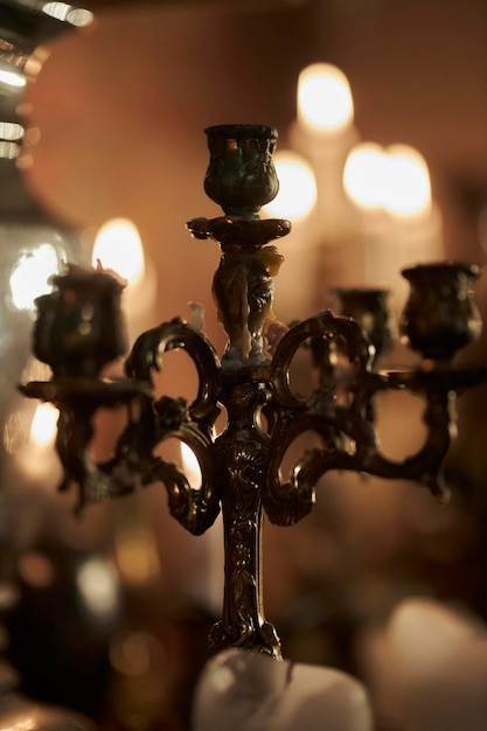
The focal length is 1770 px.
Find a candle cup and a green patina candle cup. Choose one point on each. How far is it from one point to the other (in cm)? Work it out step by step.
Candle cup: pixel (440, 308), depth ≈ 57.2 cm
Green patina candle cup: pixel (79, 324), depth ≈ 54.8 cm
Offset in the image plane ≈ 11.5 cm
Depth offset = 57.2 − 54.8 = 2.4 cm
Total distance = √(offset in the image plane² + depth offset²) = √(11.5² + 2.4²) = 11.7 cm
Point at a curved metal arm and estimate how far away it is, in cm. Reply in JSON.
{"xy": [196, 353], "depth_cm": 61.3}
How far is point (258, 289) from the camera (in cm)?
62.7
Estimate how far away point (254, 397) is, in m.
0.627
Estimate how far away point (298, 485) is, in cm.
60.7
